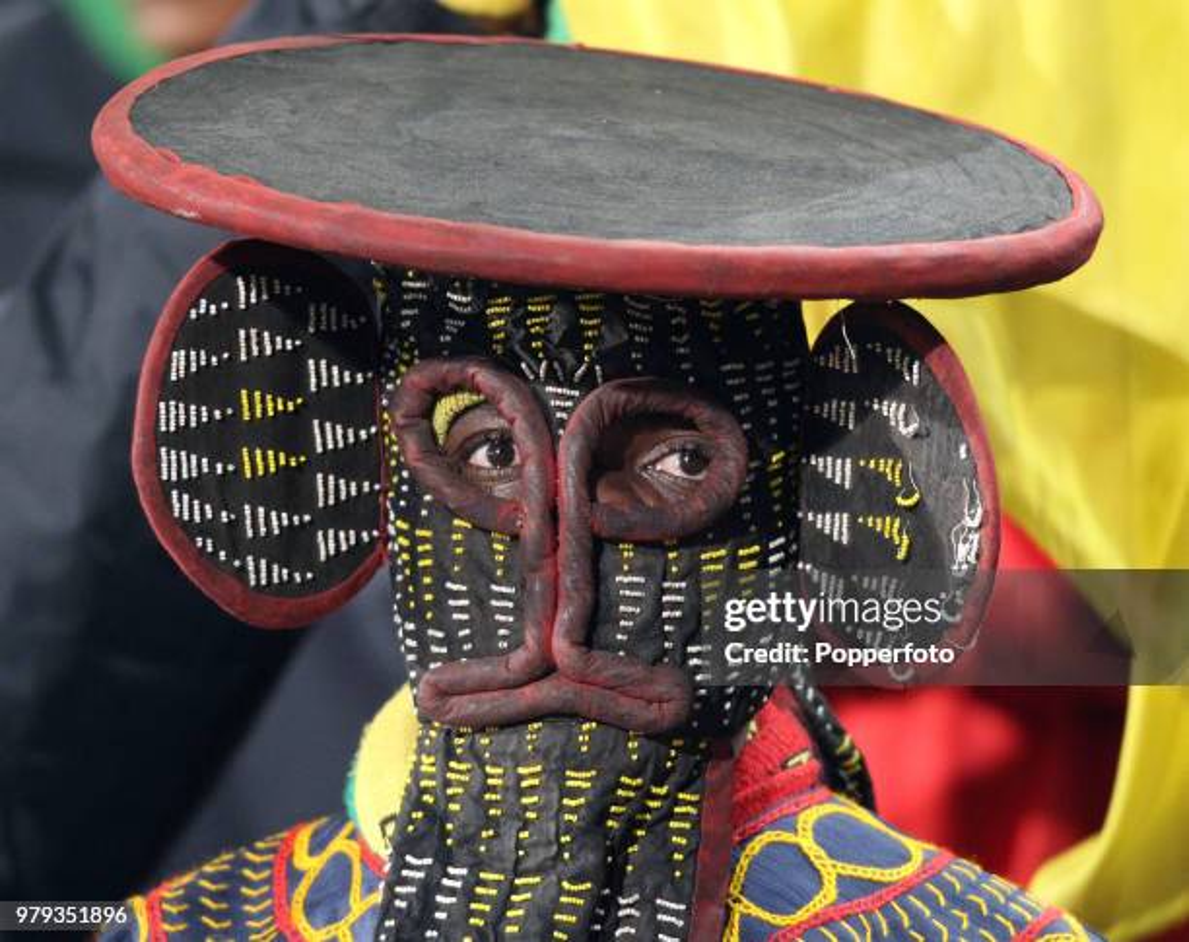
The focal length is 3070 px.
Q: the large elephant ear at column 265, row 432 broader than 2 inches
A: Yep.
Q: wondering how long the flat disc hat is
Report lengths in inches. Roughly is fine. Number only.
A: 13
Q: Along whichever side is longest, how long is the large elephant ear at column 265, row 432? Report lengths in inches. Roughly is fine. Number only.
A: 5
